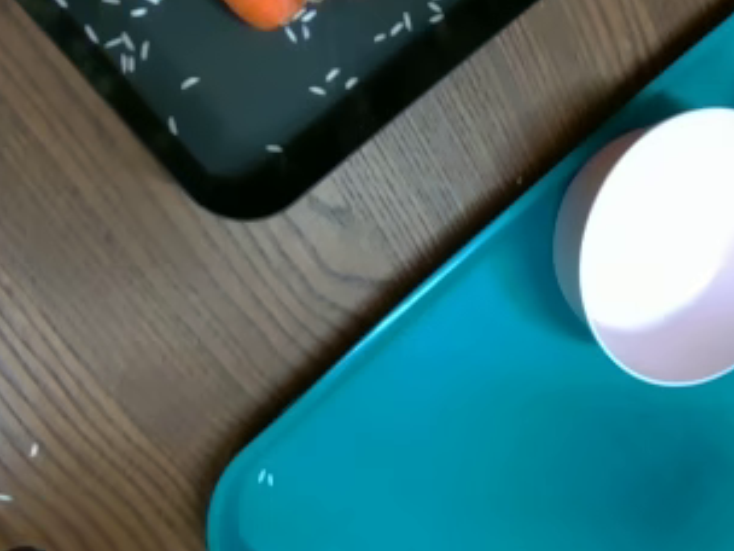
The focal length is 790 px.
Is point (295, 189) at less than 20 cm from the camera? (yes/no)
No.
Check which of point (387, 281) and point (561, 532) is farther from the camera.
Point (561, 532).
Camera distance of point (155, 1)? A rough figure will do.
29 cm.
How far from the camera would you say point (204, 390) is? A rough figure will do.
33 cm.
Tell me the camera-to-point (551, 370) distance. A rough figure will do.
37 cm.
